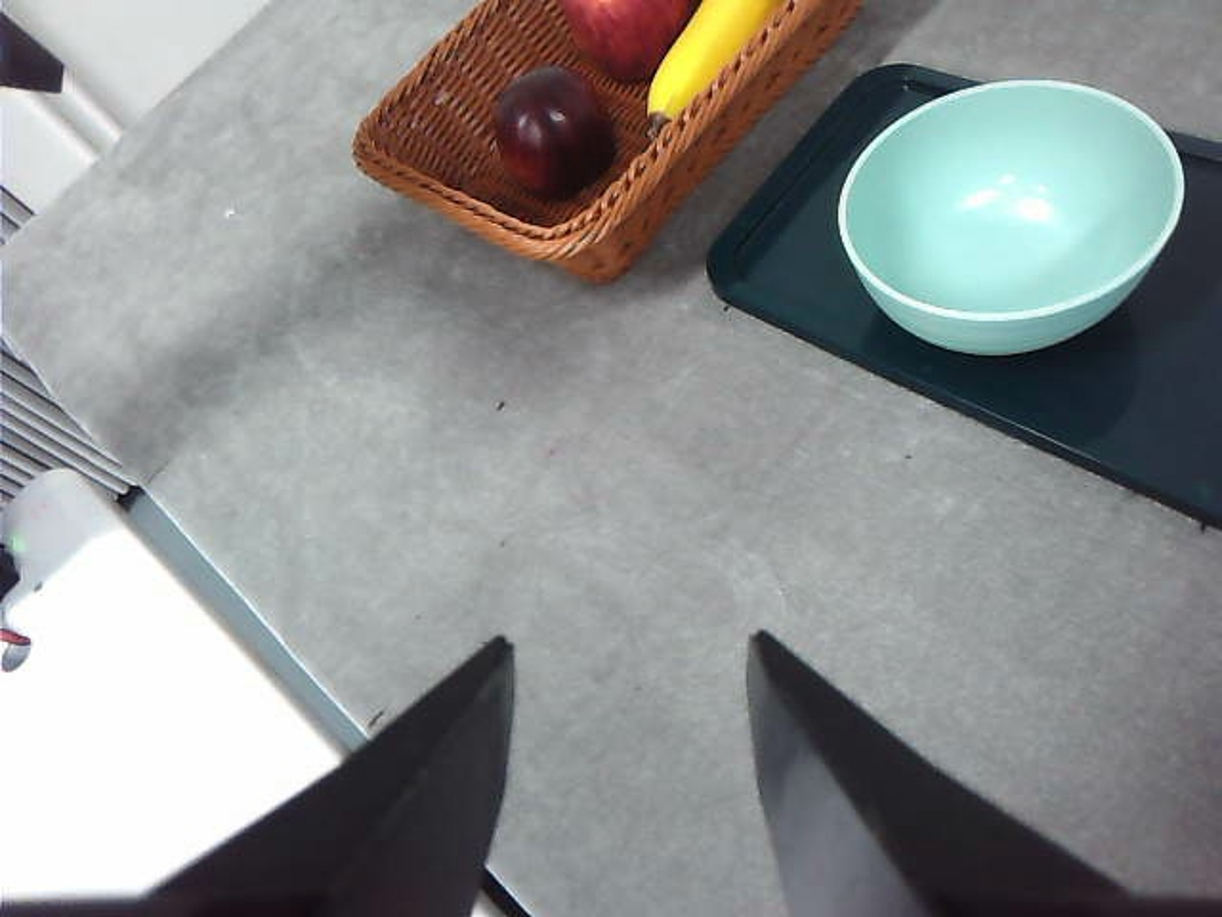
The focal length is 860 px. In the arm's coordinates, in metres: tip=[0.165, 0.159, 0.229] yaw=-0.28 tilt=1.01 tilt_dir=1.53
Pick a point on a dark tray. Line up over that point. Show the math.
Dark tray: at (1121, 400)
Spot straight below the gripper: (847, 877)
Gap right in the picture ~ 0.127 m
Gap up in the picture ~ 0.159 m
Picture right, in the arm's axes = (cos(yaw), sin(yaw)) = (cos(-0.28), sin(-0.28)) = (0.961, -0.276)
Picture up, in the arm's axes = (-sin(yaw), cos(yaw)) = (0.276, 0.961)
Move = gap right * picture right + gap up * picture up = 0.127 * (0.961, -0.276) + 0.159 * (0.276, 0.961) = (0.166, 0.118) m
Goal = tip + move = (0.165, 0.159) + (0.166, 0.118) = (0.331, 0.277) m
Length of the move = sqrt(0.166**2 + 0.118**2) = 0.204 m
Lined up to begin with (within 0.02 m)? 0.204 >= 0.02, so no
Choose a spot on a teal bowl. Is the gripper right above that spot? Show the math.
Teal bowl: at (1012, 209)
Spot straight below the gripper: (847, 877)
Gap right in the picture ~ 0.111 m
Gap up in the picture ~ 0.260 m
Picture right, in the arm's axes = (cos(yaw), sin(yaw)) = (cos(-0.28), sin(-0.28)) = (0.961, -0.276)
Picture up, in the arm's axes = (-sin(yaw), cos(yaw)) = (0.276, 0.961)
Move = gap right * picture right + gap up * picture up = 0.111 * (0.961, -0.276) + 0.260 * (0.276, 0.961) = (0.178, 0.219) m
Goal = tip + move = (0.165, 0.159) + (0.178, 0.219) = (0.343, 0.378) m
Length of the move = sqrt(0.178**2 + 0.219**2) = 0.282 m
Lined up (within 0.02 m)? 0.282 >= 0.02, so no
